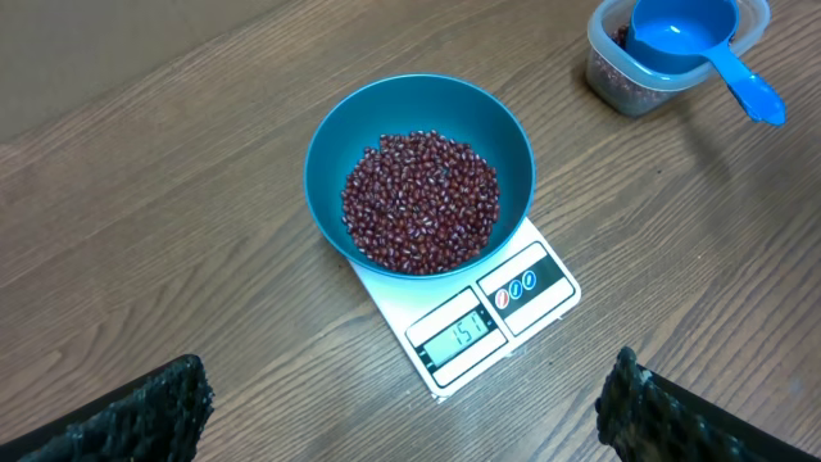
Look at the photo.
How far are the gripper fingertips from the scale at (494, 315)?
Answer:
26.2 centimetres
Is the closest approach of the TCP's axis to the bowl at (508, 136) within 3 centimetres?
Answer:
no
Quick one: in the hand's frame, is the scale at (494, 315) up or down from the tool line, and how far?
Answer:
down: 14.1 centimetres
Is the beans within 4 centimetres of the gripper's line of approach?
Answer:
no
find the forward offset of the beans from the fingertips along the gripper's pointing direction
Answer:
24.7 centimetres
